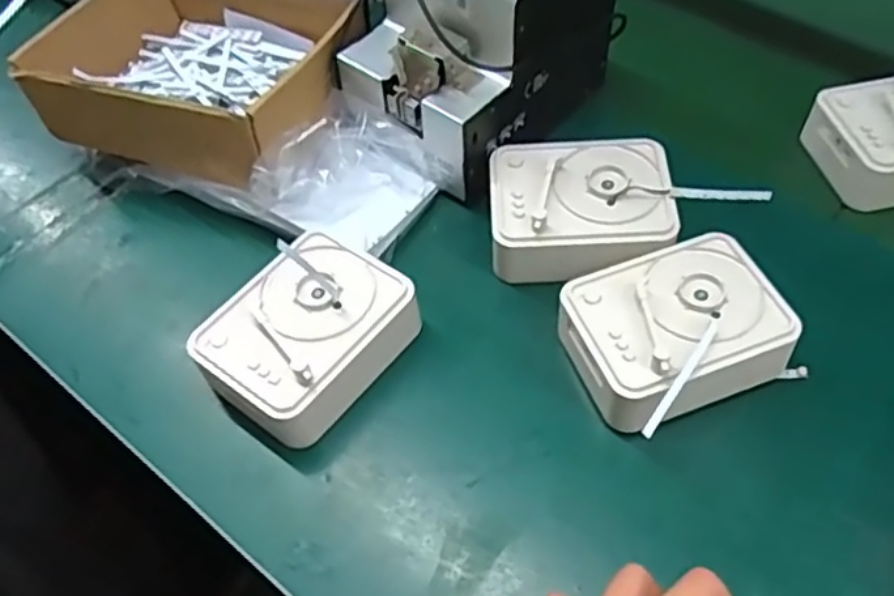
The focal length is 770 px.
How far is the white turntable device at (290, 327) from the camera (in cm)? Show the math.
Opposite edges: (381, 261), (236, 408)
True span: about 13.5 cm
Span in pixels = sqrt((381 - 236)^2 + (408 - 261)^2) = 206 px
Distance from the camera = focal length * true span / span in pixels = 770 * 13.5 / 206 = 50.5 cm
